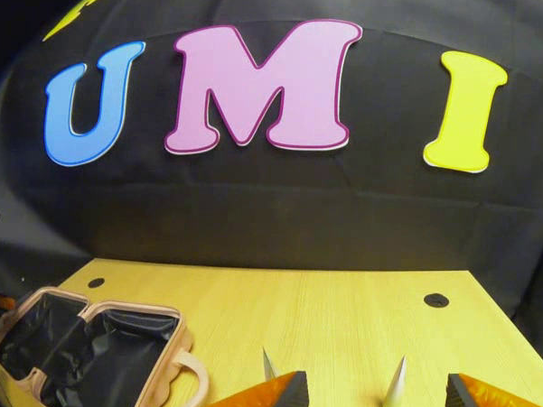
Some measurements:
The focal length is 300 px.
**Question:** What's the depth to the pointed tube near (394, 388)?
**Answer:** 240 millimeters

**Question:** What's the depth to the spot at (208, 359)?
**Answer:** 408 millimeters

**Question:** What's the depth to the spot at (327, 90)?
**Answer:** 487 millimeters

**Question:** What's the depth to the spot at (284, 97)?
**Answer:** 502 millimeters

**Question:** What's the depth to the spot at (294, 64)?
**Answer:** 478 millimeters

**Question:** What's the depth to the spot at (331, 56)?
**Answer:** 465 millimeters

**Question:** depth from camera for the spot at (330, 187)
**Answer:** 556 millimeters

